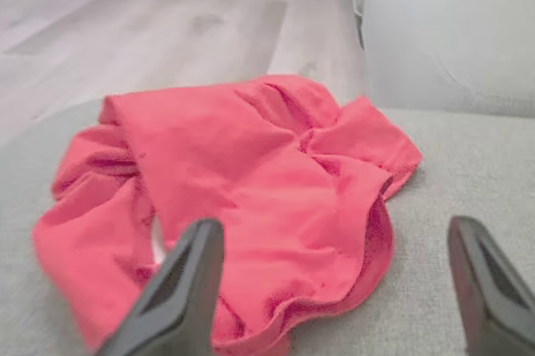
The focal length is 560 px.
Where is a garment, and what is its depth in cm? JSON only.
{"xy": [249, 154], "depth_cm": 30.0}
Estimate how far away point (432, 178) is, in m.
0.34
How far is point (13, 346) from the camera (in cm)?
22.2
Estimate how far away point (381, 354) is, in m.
0.22
